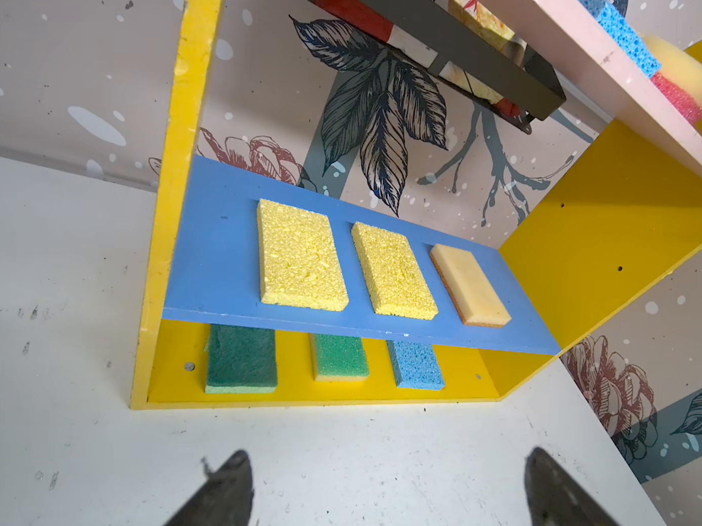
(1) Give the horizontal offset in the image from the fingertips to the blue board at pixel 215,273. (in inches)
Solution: Left 6 in.
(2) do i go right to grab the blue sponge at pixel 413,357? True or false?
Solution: True.
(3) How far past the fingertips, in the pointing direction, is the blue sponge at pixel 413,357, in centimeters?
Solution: 33 cm.
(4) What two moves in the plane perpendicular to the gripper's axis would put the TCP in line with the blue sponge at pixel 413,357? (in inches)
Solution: Right 2 in, down 10 in.
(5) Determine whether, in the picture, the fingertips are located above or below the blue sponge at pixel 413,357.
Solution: Below.
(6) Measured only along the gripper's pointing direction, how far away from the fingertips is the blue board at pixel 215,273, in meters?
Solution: 0.19 m.
